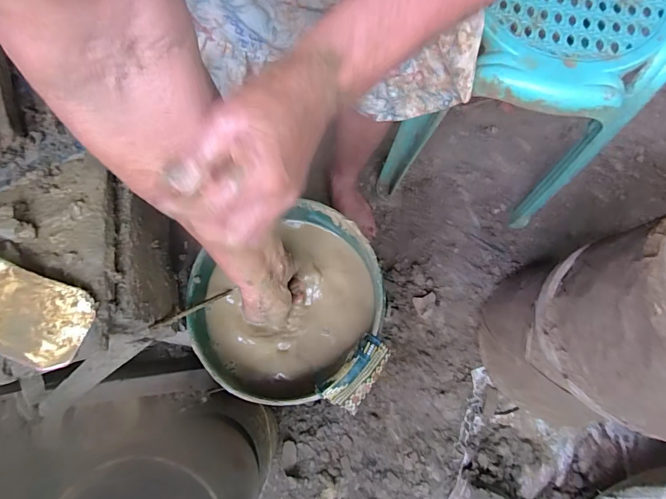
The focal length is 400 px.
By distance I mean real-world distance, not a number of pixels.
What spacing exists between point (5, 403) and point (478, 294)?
0.947 meters

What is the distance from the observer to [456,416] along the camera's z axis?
2.480ft

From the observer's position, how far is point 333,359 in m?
0.419

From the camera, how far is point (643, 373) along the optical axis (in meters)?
0.383

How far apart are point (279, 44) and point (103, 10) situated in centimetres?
31.0

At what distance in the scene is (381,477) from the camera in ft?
2.455

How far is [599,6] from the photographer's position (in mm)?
479

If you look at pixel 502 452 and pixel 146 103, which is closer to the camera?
pixel 146 103

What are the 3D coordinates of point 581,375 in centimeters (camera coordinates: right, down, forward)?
(28.5, 14.5, 45.4)

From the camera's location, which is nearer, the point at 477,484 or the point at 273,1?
the point at 273,1

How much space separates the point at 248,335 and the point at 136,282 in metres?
0.132

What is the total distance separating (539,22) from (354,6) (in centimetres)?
36.5

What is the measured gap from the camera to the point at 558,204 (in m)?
0.881

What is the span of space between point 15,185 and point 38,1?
25.7cm

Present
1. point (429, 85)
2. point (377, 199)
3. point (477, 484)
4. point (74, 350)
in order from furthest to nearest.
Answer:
point (377, 199) → point (477, 484) → point (429, 85) → point (74, 350)

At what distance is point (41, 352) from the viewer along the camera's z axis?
0.988ft

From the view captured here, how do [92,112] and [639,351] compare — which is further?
[639,351]

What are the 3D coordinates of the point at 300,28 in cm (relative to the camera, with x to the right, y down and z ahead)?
(-3.8, -25.4, 45.4)

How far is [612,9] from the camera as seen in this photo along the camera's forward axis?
1.564 ft

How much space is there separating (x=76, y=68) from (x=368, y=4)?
0.158 meters

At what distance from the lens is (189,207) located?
0.788 ft

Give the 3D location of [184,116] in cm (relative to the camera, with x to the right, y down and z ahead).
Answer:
(-8.8, -7.9, 23.4)

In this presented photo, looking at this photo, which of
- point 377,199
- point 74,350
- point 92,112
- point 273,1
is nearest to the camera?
point 92,112
